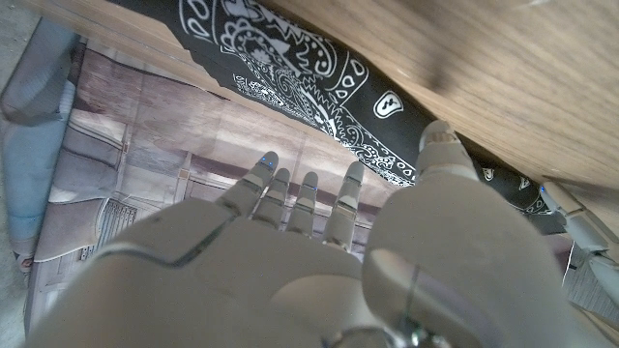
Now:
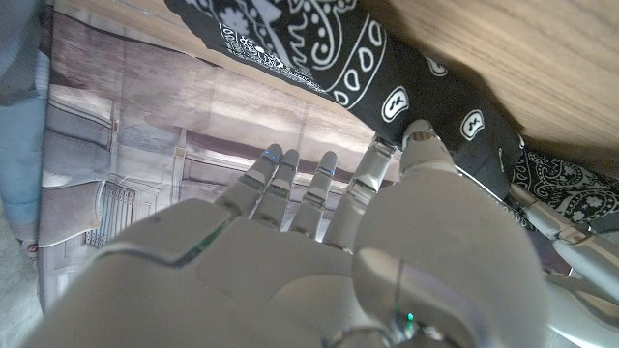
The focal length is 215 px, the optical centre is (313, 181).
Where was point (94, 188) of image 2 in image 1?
[97, 205]
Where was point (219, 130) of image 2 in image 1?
[222, 155]
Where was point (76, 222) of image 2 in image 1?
[75, 238]
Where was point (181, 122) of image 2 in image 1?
[187, 146]
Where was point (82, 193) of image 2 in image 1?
[85, 210]
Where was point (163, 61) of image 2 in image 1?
[177, 93]
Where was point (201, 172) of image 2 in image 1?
[202, 193]
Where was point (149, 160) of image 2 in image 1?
[154, 181]
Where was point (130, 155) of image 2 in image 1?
[136, 174]
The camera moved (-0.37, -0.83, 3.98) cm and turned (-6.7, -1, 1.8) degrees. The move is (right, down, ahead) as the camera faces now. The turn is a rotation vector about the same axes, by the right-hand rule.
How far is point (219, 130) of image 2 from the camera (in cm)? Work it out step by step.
Same point in image 1: (222, 155)
Lens distortion: small
With the camera's turn undone = (222, 155) rotated by (6.7, 1, -1.8) degrees = (223, 132)
Shift in x = 223 - 219 = 4 px, too small to triangulate
Depth by eye ≈ 57.2 cm
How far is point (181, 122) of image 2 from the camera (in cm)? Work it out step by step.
Same point in image 1: (187, 146)
Lens distortion: small
With the camera's turn undone = (187, 146) rotated by (6.7, 1, -1.8) degrees = (187, 124)
Shift in x = 187 - 181 = 6 px, too small to triangulate
Depth by eye ≈ 56.3 cm
